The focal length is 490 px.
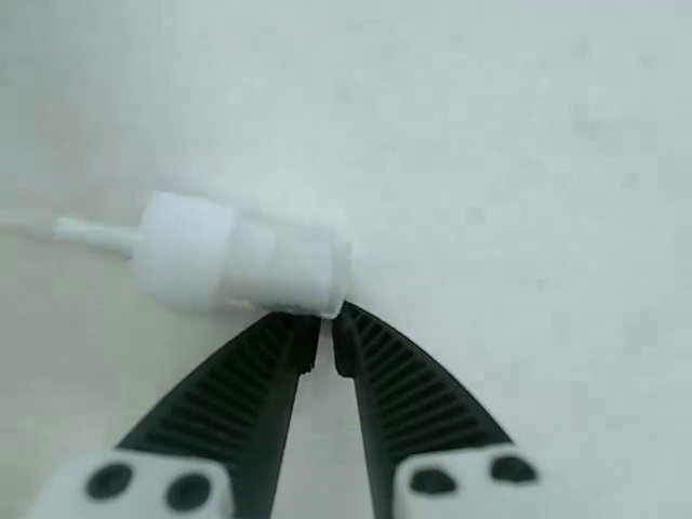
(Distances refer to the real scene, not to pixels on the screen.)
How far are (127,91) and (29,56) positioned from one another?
2.3cm

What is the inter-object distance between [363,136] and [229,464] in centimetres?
8.2

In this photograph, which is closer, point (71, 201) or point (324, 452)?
point (71, 201)

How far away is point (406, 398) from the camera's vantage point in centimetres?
9.8

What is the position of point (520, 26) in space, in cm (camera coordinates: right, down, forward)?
(4.1, -5.7, 12.0)

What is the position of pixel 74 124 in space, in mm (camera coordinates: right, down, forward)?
(-68, -33, 118)

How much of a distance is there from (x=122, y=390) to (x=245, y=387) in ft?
0.220

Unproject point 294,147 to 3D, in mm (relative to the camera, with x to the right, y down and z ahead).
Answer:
(-15, -29, 124)

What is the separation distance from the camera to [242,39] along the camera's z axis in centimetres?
11.4

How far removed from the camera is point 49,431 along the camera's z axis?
149 mm

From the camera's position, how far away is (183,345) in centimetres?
14.1

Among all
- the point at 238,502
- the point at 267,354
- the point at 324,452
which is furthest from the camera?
the point at 324,452

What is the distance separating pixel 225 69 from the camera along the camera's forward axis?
11.6 cm

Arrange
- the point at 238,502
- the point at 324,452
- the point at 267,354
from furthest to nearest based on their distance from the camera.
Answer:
the point at 324,452
the point at 267,354
the point at 238,502

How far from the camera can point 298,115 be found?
0.122 meters

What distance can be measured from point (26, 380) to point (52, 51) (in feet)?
0.302

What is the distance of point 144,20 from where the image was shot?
0.112m

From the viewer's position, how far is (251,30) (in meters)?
0.114

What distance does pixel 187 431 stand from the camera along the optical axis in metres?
0.087

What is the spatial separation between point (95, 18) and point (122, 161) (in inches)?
1.27

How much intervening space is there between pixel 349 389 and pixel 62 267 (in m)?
0.088

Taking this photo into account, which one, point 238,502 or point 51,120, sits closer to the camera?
point 238,502
